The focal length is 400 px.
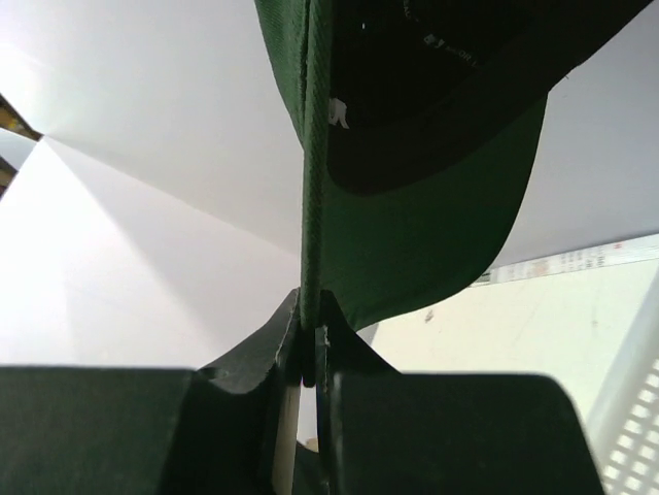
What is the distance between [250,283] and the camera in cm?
102.8

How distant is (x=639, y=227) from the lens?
412 mm

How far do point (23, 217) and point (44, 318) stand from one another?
0.245 metres

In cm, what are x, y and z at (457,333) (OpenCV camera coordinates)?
(21.3, 13.3, 67.1)

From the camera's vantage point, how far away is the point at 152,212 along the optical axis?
3.288ft

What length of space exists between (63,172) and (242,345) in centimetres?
110.3

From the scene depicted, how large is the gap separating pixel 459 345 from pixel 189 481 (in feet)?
2.191

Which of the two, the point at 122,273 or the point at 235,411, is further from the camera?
the point at 122,273

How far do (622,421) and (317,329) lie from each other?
382 millimetres

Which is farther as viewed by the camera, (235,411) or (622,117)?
(622,117)

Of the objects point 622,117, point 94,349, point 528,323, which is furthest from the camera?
point 94,349

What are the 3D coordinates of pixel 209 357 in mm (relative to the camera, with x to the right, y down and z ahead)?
(-293, 252, 979)

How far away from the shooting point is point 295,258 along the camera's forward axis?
3.488ft

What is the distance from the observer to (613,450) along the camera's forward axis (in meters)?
0.347

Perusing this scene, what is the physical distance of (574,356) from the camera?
1.413 ft

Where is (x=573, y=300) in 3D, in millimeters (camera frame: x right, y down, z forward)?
(286, 55, 469)

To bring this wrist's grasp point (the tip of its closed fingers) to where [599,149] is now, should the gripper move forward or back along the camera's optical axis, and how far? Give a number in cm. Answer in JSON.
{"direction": "forward", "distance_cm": 18.9}

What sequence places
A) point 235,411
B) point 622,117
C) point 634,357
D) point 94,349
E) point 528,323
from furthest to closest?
1. point 94,349
2. point 528,323
3. point 634,357
4. point 622,117
5. point 235,411

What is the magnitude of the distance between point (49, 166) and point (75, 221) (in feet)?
0.491

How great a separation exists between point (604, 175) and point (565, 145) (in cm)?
5.2

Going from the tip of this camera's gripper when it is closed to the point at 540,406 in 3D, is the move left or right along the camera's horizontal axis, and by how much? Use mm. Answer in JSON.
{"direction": "right", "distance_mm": 24}

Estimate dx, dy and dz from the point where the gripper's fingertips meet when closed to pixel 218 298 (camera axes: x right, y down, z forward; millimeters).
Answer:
(-270, 95, 855)

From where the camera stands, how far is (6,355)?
88.1 centimetres

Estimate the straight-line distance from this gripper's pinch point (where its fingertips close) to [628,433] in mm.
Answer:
353

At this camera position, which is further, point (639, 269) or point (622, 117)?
point (639, 269)

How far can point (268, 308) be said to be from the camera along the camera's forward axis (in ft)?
3.372

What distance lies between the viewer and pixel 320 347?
92mm
